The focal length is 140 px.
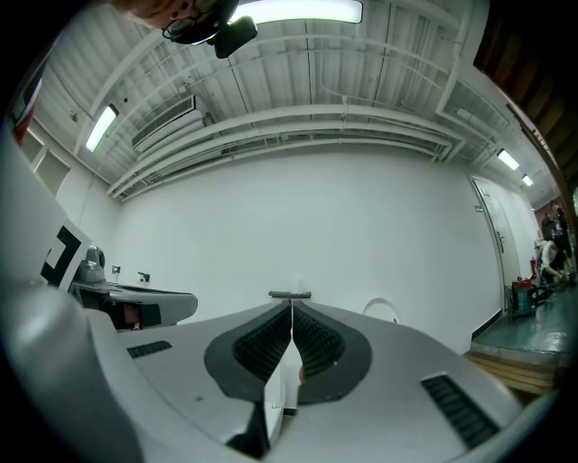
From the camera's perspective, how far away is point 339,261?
3.305ft

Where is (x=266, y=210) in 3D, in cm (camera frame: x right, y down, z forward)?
(-21.8, -20.5, 125.0)

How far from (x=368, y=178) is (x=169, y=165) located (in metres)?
2.578

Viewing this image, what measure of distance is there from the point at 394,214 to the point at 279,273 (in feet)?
3.803

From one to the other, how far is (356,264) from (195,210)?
1742 mm

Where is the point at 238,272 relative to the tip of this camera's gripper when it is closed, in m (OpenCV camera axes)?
(-0.423, 0.285, 0.970)

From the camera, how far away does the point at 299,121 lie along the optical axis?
45.66 inches

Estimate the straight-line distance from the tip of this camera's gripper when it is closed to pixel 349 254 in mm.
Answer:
1034

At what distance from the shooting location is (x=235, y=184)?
1.431 metres

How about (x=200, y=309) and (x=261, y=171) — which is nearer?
(x=200, y=309)

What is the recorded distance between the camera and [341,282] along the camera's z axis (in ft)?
3.119

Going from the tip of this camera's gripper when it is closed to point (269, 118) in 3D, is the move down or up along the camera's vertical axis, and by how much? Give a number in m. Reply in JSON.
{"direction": "up", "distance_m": 1.146}

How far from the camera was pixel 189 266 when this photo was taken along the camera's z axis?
1161 mm

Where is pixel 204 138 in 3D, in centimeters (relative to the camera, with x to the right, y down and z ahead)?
(-100.1, -109.2, 125.6)

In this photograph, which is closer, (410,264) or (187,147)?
(410,264)

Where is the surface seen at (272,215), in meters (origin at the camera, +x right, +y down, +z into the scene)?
(-0.163, -0.150, 1.222)

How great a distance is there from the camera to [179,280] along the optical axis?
3.679ft

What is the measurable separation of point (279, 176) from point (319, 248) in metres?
0.853

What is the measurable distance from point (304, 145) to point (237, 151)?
813 millimetres

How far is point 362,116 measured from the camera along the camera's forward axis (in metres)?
1.102

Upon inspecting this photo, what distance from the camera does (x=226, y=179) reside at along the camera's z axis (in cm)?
148.2

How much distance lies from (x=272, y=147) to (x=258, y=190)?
557 millimetres

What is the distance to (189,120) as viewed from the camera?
3.273ft

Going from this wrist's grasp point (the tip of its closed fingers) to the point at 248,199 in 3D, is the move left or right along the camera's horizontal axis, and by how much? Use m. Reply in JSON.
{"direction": "left", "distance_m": 0.411}
